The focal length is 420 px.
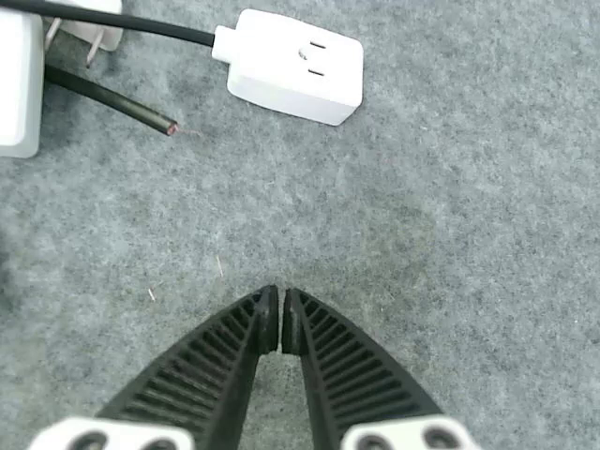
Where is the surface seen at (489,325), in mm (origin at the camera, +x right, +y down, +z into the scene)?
(78, 44, 184)

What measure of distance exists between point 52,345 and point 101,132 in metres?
0.072

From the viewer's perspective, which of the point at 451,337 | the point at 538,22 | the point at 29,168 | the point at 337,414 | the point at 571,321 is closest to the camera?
the point at 337,414

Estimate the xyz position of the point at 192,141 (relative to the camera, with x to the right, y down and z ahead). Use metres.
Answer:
(-0.044, -0.032, 0.159)

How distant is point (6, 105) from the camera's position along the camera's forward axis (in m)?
0.122

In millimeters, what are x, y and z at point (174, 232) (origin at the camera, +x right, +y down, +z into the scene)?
(-48, 3, 150)

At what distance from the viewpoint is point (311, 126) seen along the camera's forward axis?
176mm

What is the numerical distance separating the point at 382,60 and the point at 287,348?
0.458ft

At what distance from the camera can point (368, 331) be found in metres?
0.166

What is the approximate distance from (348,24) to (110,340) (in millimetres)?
163

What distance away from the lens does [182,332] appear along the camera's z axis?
0.144 m

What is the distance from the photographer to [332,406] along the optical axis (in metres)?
0.084

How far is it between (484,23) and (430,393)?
0.185 metres

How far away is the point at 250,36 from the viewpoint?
15.6 cm

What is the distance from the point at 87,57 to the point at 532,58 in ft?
0.708

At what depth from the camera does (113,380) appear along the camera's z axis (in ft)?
0.442

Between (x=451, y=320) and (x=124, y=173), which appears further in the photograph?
(x=451, y=320)

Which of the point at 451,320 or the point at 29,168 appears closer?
the point at 29,168

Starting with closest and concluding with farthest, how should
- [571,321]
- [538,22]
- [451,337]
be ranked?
[451,337] → [571,321] → [538,22]

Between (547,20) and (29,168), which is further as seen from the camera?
(547,20)

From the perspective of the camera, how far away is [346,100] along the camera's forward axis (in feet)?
0.535

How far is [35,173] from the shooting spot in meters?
0.139
